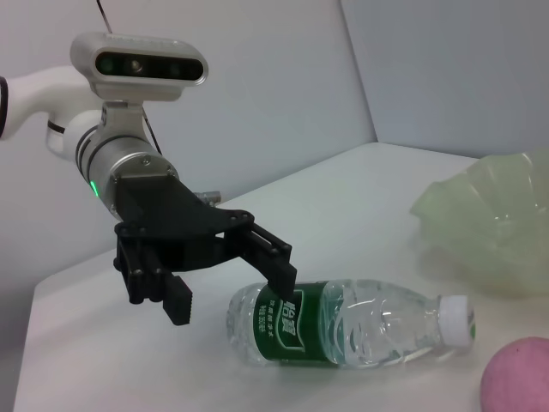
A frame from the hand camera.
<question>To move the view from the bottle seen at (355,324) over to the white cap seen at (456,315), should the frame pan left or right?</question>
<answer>Right</answer>
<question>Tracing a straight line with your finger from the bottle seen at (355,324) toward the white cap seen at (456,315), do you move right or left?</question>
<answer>Right</answer>
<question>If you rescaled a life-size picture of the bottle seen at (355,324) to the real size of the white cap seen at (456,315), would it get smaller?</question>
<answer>Yes</answer>
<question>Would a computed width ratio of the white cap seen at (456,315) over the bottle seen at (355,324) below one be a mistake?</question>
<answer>No</answer>
